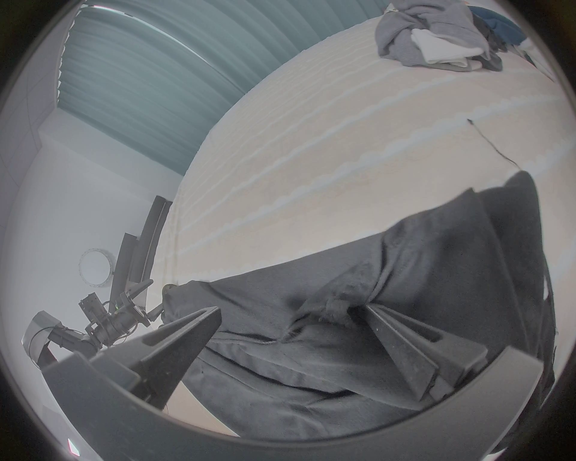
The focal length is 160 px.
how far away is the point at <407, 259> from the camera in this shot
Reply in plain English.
Along the camera's viewing axis, the point at <407, 259> is 8.9 cm out.
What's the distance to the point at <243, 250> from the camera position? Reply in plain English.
The point at <243, 250> sits 20.8 cm from the camera.
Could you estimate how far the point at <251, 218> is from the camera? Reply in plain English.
Relative to the camera, the point at <251, 218> sits at a depth of 22.1 cm.
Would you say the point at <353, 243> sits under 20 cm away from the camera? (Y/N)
Y.
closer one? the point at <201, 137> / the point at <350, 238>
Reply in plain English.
For the point at <201, 137> versus the point at <350, 238>, closer to the camera is the point at <350, 238>.
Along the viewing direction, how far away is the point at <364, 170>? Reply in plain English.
The depth of the point at <364, 170> is 13.5 cm.
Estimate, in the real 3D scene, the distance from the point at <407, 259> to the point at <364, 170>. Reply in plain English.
Between the point at <407, 259> and the point at <364, 170>, the distance is 9.0 cm.
